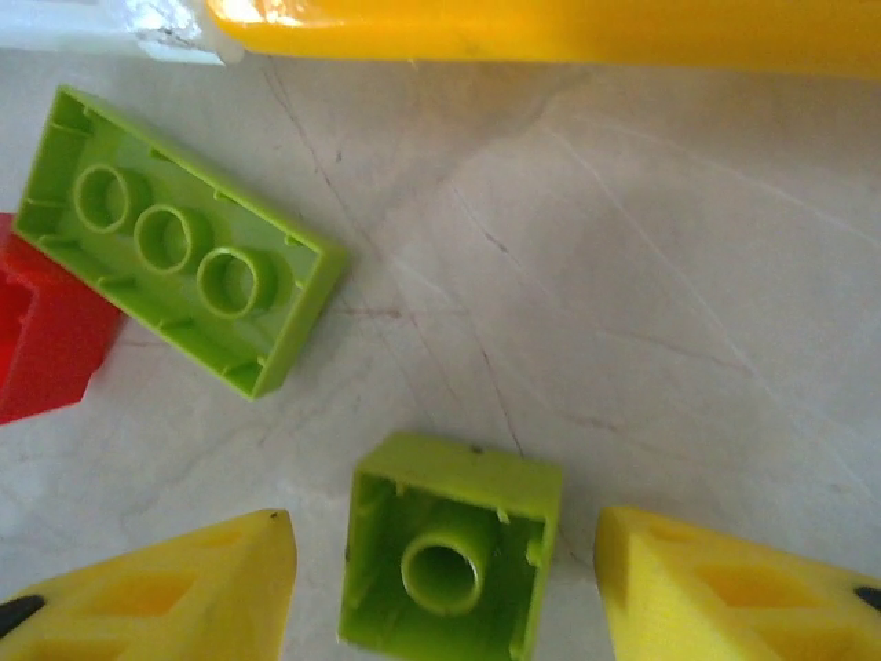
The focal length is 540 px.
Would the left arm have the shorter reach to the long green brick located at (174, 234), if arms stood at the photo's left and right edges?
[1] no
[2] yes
2
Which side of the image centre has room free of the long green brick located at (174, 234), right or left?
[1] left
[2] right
2
